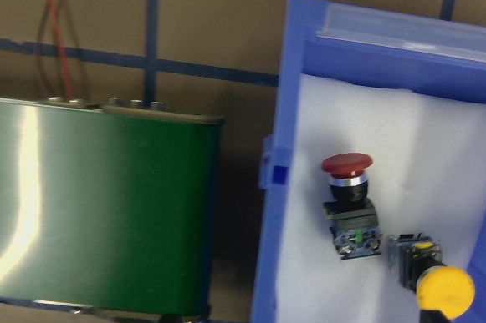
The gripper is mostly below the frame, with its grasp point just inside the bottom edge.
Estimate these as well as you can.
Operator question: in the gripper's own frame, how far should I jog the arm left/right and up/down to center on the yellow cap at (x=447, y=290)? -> 0.106 m to the right, 0.026 m down.
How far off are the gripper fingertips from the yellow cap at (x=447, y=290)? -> Approximately 0.145 m.
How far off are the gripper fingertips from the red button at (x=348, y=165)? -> Approximately 0.149 m.
